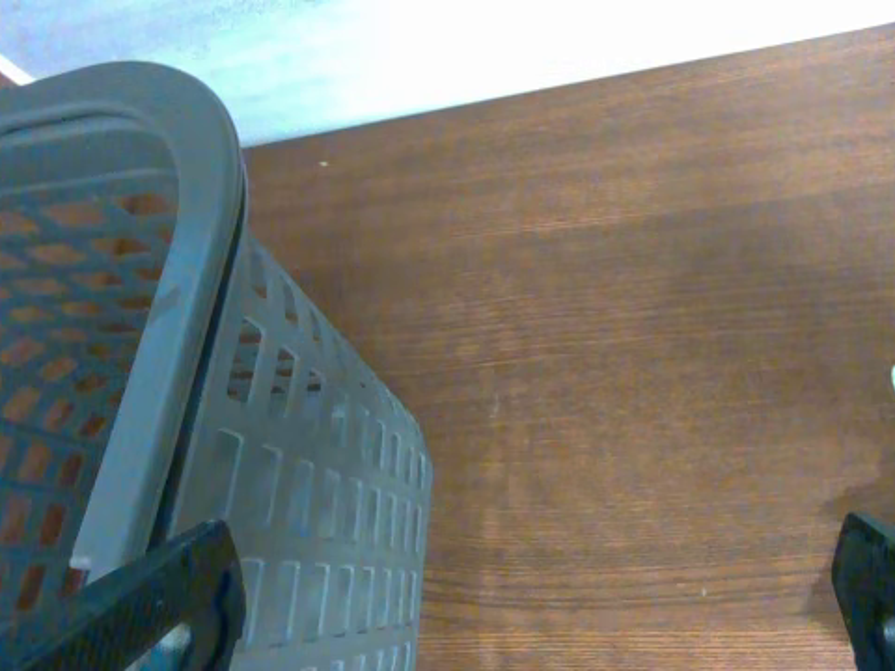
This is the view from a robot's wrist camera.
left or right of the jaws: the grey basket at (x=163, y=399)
Left
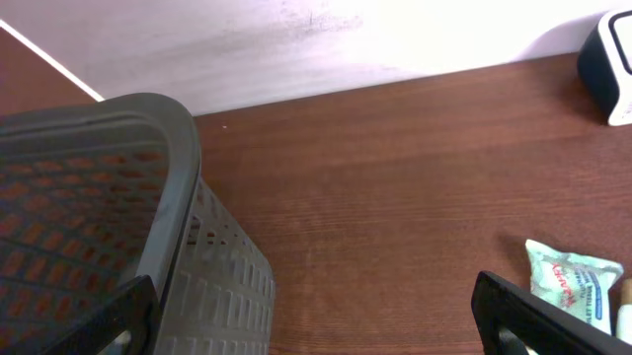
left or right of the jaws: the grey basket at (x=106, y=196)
Left
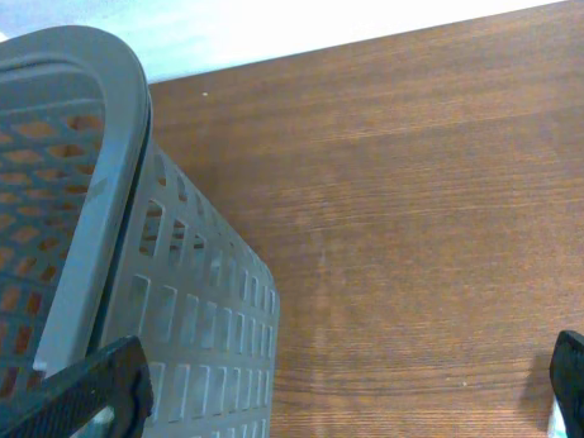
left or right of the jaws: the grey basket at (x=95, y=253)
Left
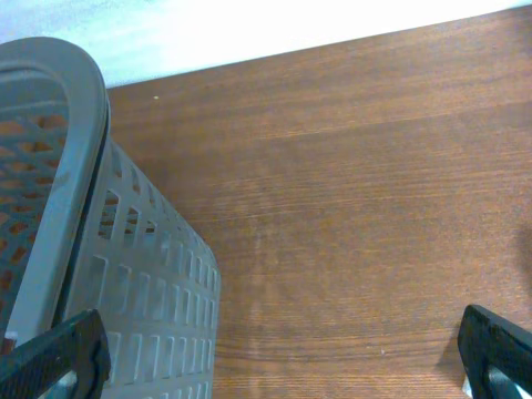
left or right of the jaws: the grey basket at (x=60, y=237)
Left
